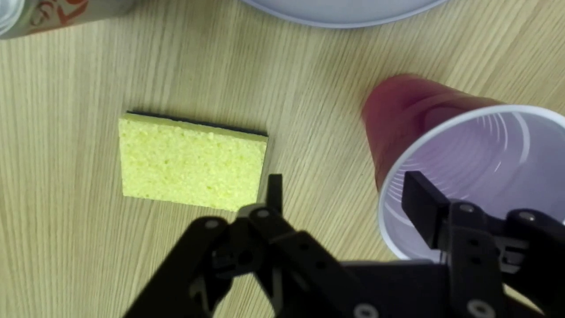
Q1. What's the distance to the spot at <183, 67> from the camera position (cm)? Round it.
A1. 24

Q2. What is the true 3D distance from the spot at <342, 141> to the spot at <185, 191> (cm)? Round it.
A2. 14

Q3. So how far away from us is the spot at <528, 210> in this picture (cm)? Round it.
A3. 12

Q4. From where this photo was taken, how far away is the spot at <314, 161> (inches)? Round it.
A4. 11

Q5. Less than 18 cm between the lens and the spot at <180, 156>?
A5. no

